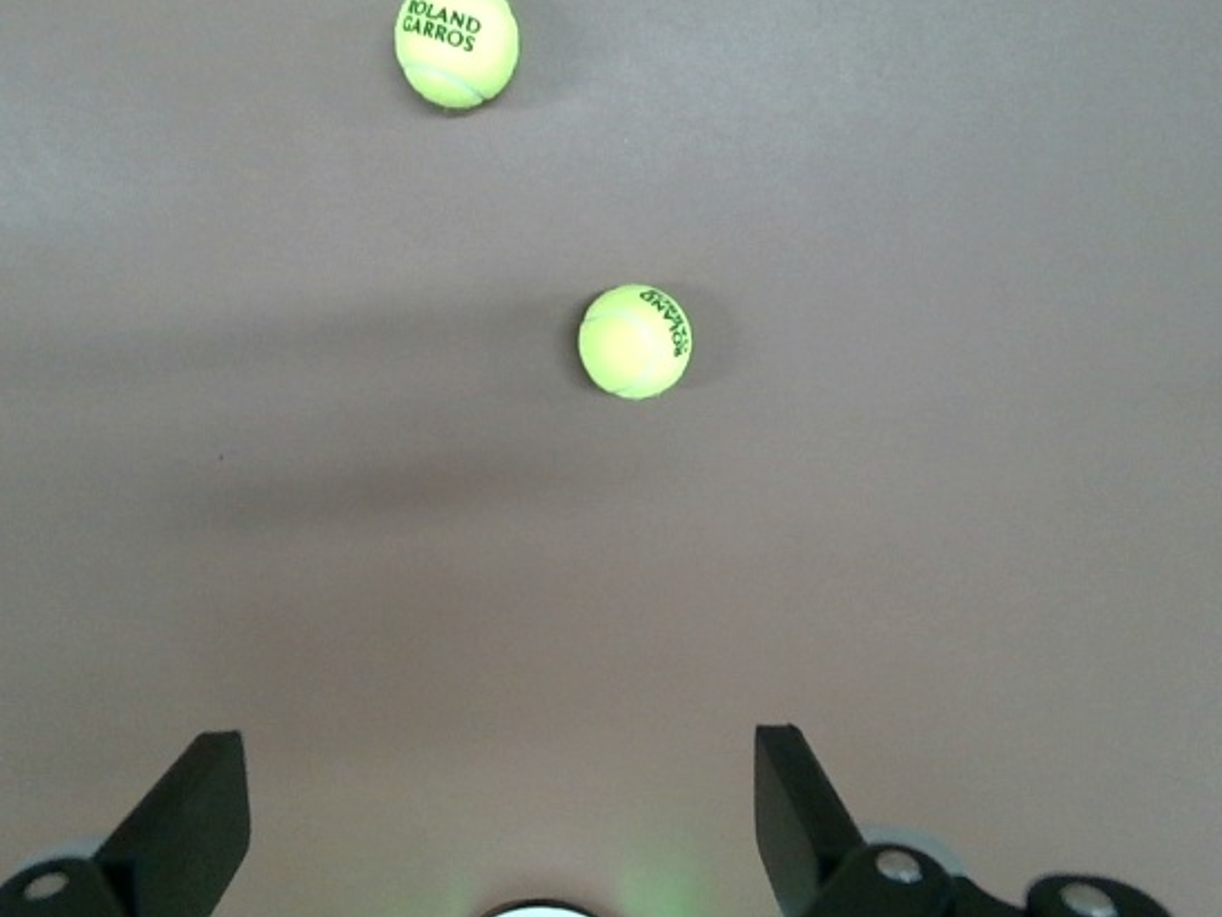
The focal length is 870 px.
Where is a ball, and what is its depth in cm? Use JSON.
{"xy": [456, 32], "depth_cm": 44.7}
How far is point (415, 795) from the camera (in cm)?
66.2
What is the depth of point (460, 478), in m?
0.586
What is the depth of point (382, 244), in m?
0.541
